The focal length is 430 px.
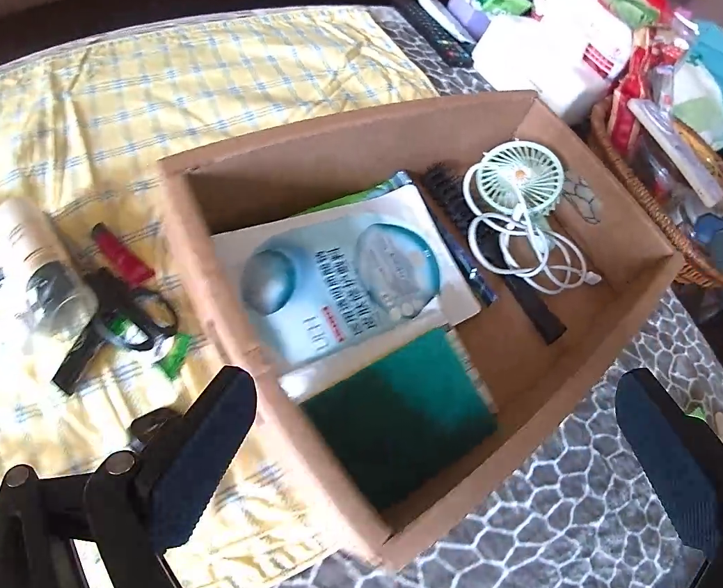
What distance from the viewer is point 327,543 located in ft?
0.745

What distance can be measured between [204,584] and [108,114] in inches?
14.76

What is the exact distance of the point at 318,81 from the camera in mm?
421

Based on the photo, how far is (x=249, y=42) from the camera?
423 mm

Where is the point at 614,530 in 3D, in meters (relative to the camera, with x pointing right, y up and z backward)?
(0.192, -0.200, -0.266)

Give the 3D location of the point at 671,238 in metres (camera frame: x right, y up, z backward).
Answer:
(0.332, 0.054, -0.374)

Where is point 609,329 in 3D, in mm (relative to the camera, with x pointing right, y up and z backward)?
(168, -28, -260)

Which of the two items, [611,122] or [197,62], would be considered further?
[611,122]

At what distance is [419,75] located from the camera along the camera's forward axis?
477 millimetres

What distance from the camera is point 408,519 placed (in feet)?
0.558

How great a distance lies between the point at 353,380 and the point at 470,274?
15.5 centimetres

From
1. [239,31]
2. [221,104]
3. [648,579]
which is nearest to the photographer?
[648,579]

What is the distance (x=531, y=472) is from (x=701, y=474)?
251mm

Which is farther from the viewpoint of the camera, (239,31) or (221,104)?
(239,31)

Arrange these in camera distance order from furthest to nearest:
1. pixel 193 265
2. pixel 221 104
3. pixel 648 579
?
pixel 221 104, pixel 648 579, pixel 193 265

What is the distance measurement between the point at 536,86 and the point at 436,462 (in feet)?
1.564

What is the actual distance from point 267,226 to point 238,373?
0.629ft

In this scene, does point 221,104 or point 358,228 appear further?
point 221,104

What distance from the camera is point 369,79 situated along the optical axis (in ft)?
1.455

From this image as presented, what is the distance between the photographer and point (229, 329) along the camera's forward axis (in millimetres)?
187

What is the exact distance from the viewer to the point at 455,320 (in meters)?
0.307

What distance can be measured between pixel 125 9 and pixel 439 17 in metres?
0.649

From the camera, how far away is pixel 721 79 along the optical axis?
0.905 m
